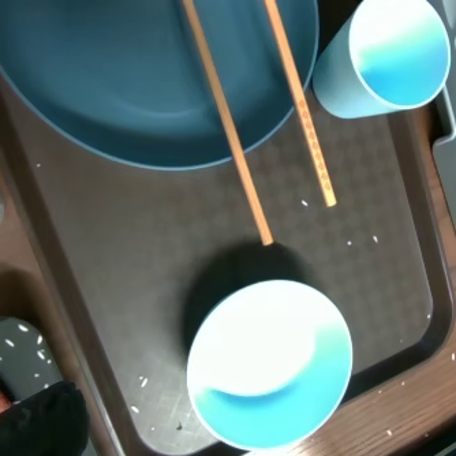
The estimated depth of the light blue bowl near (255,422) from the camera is 13 in.
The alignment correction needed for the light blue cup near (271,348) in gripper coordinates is 1 in left and 6 in down.
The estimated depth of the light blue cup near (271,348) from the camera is 14 in.
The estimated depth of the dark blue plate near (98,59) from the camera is 12 in.
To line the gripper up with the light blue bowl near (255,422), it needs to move 1 in left.
